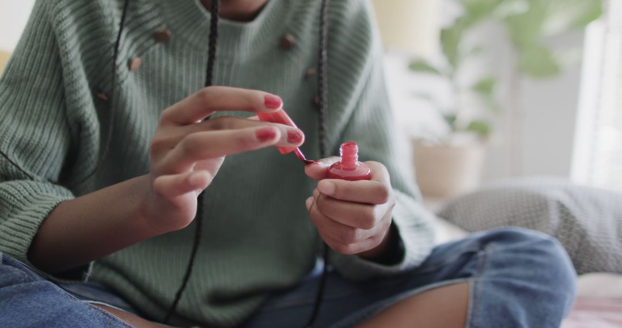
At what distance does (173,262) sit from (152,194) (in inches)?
10.8

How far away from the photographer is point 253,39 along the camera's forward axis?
719 millimetres

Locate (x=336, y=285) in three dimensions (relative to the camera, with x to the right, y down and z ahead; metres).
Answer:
(0.04, 0.19, 0.70)

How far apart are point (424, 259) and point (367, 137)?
216mm

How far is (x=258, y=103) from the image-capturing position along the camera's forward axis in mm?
401

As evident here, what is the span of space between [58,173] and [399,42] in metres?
1.18

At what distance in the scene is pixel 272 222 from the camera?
2.50ft

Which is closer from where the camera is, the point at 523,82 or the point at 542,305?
the point at 542,305

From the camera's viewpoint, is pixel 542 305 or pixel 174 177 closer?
pixel 174 177

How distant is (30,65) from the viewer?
0.58 meters

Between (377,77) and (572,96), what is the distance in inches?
64.4

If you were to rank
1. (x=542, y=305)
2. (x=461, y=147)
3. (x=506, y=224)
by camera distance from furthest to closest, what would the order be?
(x=461, y=147)
(x=506, y=224)
(x=542, y=305)

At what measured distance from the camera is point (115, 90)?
0.64 meters

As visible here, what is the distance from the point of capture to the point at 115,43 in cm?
62

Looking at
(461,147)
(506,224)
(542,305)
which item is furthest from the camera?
(461,147)

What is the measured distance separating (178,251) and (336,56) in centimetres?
41

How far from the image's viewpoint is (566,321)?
732 mm

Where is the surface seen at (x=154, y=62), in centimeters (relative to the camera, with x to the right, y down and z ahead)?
(-23, -15, 67)

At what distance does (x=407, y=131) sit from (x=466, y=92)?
44 cm

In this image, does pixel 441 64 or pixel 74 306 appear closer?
pixel 74 306

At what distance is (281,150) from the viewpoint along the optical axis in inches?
17.1

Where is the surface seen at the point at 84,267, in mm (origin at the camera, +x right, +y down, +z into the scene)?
(-269, 124, 535)

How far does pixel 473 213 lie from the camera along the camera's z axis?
45.8 inches
